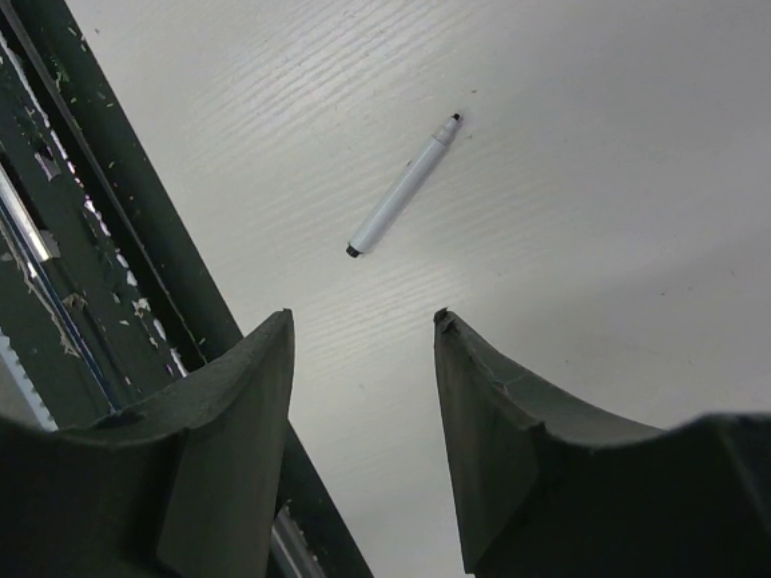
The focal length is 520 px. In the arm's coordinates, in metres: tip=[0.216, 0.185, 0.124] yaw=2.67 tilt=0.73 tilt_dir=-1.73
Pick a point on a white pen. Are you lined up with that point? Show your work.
White pen: at (416, 171)
Spot straight below the gripper: (425, 249)
Error right in the picture ≈ -0.006 m
Error up in the picture ≈ 0.038 m
Picture right, in the arm's axes = (cos(yaw), sin(yaw)) = (cos(2.67), sin(2.67)) = (-0.891, 0.454)
Picture up, in the arm's axes = (-sin(yaw), cos(yaw)) = (-0.454, -0.891)
Move = error right * picture right + error up * picture up = -0.006 * (-0.891, 0.454) + 0.038 * (-0.454, -0.891) = (-0.012, -0.037) m
Goal = tip + move = (0.216, 0.185) + (-0.012, -0.037) = (0.204, 0.148) m
Length of the move = sqrt((-0.012)^2 + (-0.037)^2) = 0.039 m
Lined up (within 0.02 m)? 0.039 >= 0.02, so no
